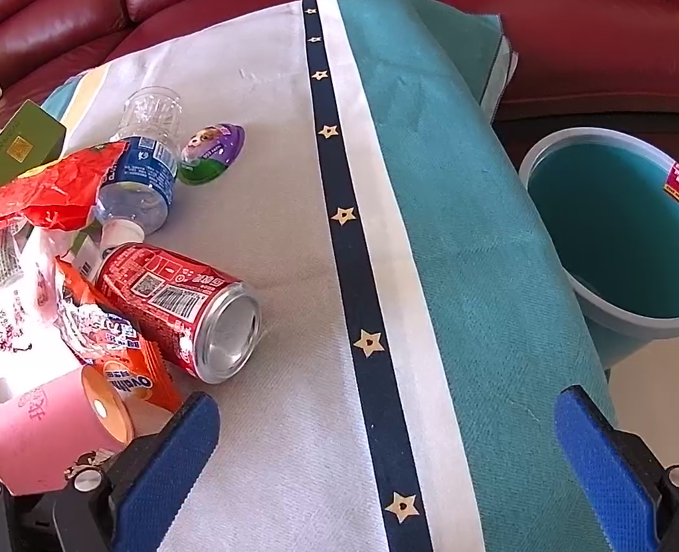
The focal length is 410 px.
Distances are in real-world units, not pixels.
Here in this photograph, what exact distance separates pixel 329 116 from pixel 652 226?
0.383 m

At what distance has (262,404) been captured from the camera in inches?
8.47

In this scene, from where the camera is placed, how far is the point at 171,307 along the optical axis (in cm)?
19.0

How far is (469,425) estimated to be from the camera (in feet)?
0.627

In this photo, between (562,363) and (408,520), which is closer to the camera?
(408,520)

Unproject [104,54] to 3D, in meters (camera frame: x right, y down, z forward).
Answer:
(-0.562, -0.507, 0.733)

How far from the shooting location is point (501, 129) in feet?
1.917

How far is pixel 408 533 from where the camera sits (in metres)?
0.169

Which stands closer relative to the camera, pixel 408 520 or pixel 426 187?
pixel 408 520

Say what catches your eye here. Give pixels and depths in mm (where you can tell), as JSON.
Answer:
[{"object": "small purple cup", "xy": [214, 150], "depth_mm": 307}, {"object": "teal bin", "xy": [626, 230], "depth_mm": 412}, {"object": "water bottle", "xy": [144, 170]}]

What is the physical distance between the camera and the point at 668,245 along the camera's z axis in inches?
13.89

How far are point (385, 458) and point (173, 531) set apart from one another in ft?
0.425

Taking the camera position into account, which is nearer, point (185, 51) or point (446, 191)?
point (446, 191)

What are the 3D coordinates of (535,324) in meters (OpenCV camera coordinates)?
(0.109, 0.028, 0.210)

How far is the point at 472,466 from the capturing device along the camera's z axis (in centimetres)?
18.0

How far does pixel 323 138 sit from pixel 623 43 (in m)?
0.585

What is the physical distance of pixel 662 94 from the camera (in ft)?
1.619

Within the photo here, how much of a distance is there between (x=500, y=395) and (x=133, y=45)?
90.6 centimetres
